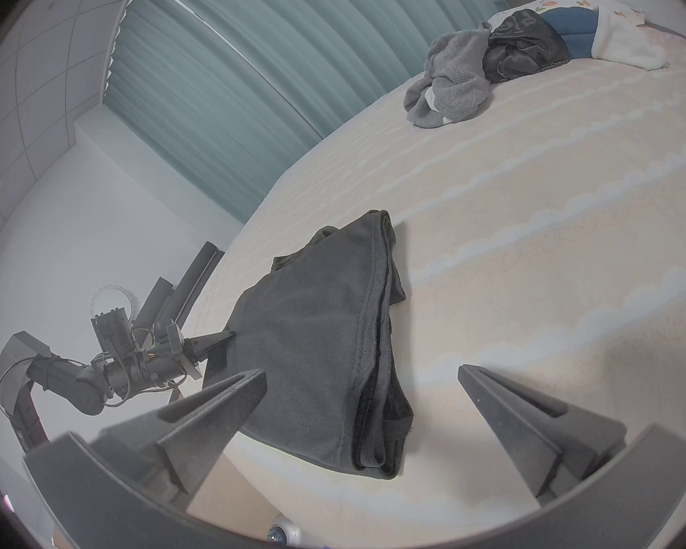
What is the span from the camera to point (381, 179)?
11.46 inches

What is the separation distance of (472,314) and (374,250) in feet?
0.289

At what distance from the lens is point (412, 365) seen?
0.402 feet

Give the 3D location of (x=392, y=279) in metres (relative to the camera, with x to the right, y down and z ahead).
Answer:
(0.036, 0.004, 0.150)

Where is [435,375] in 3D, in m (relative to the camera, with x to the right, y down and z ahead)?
(0.053, 0.059, 0.109)

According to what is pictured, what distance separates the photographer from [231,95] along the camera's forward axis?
1.267 meters

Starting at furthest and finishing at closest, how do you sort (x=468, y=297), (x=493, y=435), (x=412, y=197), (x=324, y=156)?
(x=324, y=156)
(x=412, y=197)
(x=468, y=297)
(x=493, y=435)

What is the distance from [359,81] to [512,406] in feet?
5.529

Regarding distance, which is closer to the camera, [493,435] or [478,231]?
[493,435]

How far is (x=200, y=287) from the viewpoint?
2.069 m

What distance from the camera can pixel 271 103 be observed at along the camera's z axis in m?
1.309

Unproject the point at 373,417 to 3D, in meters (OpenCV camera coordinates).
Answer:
(0.016, 0.078, 0.102)

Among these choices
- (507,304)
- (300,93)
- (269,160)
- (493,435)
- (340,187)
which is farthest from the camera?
(269,160)

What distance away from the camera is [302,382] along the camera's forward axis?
0.156 meters

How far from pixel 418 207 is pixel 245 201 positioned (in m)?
2.515

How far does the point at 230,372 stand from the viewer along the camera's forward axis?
0.241 meters

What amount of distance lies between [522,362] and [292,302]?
0.203 metres

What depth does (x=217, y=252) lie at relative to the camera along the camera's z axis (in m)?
2.297

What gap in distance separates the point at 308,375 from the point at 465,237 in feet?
0.529

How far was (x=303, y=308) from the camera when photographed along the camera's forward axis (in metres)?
0.204

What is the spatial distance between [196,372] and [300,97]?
5.724 feet

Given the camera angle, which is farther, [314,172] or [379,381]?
[314,172]
